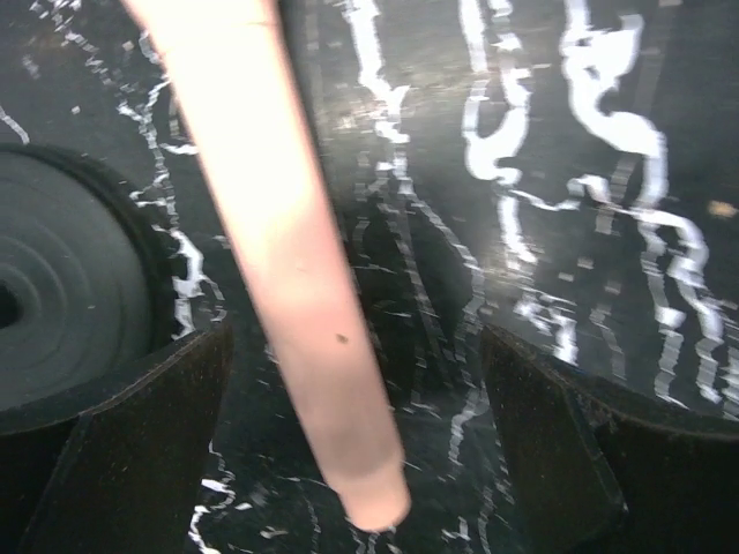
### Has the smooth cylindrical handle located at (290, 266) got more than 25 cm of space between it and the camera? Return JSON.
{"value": false}

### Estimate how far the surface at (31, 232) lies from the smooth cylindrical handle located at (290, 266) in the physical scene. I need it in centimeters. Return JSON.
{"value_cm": 9.7}

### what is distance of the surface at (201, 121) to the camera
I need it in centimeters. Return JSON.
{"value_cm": 12.9}

